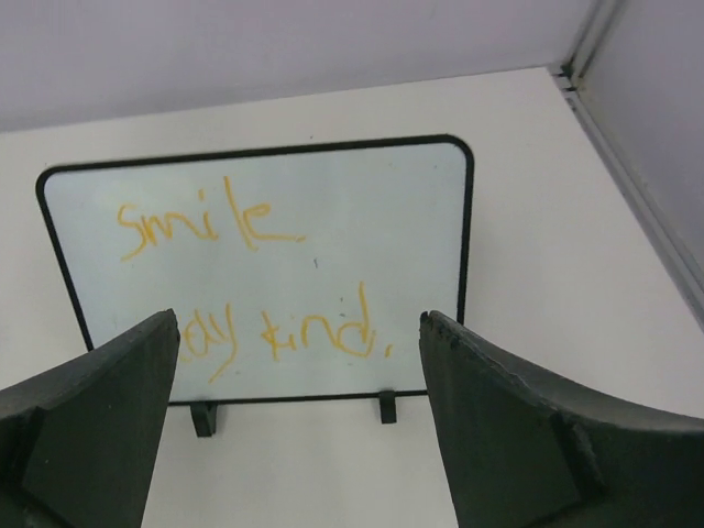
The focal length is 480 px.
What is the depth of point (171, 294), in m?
0.36
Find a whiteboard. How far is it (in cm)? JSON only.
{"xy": [293, 242], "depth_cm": 33.8}
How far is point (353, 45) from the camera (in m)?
0.59
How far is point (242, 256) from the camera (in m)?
0.34
